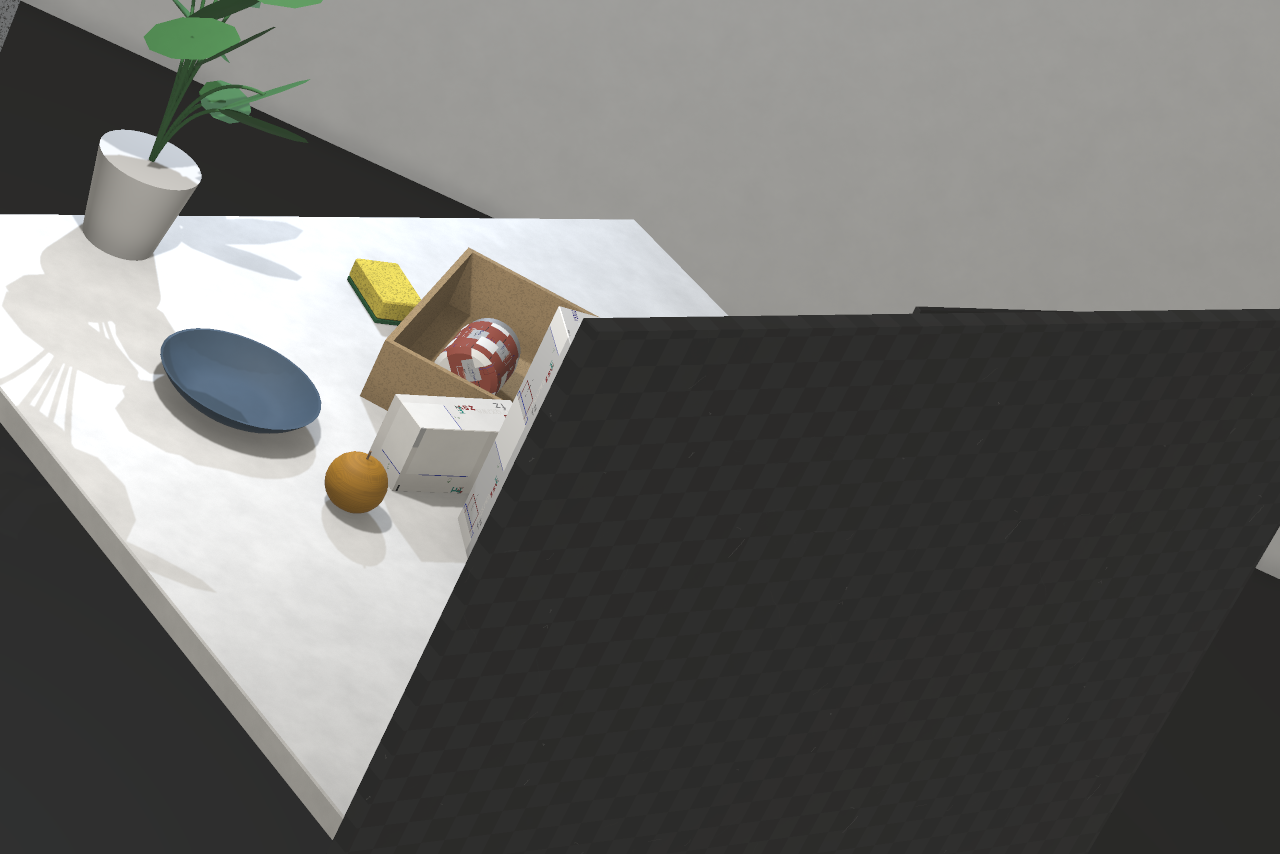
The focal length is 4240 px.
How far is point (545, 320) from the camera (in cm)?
483.0
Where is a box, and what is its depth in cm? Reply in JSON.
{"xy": [437, 441], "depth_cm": 444.1}
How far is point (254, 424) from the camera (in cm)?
444.4
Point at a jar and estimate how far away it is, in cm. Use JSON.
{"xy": [483, 354], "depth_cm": 462.1}
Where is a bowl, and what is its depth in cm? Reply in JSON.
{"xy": [239, 381], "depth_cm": 450.6}
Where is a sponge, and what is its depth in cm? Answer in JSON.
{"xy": [383, 290], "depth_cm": 475.5}
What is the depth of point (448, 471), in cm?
447.8
